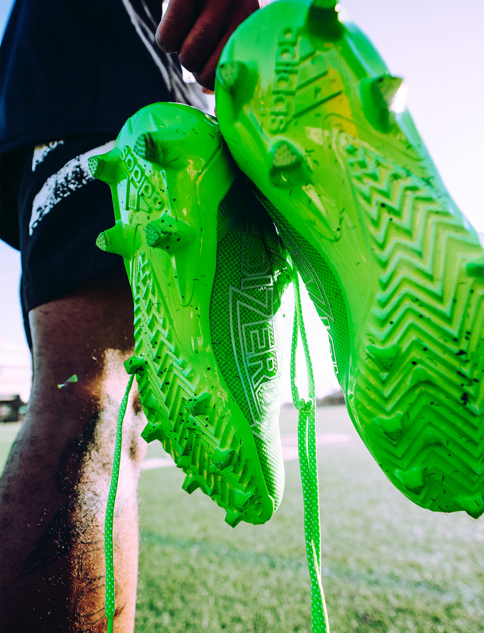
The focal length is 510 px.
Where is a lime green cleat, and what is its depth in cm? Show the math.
Location: (200, 305)
Opposite edges: (159, 103), (247, 521)
Apparent size = √((247 − 159)² + (521 − 103)²) = 427 px
Physical size ≈ 27.0 cm
Depth = focal length × physical size ÷ apparent size = 510 × 27.0 ÷ 427 = 32.2 cm
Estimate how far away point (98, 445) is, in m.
0.420
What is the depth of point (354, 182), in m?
0.266
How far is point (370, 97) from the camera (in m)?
0.265
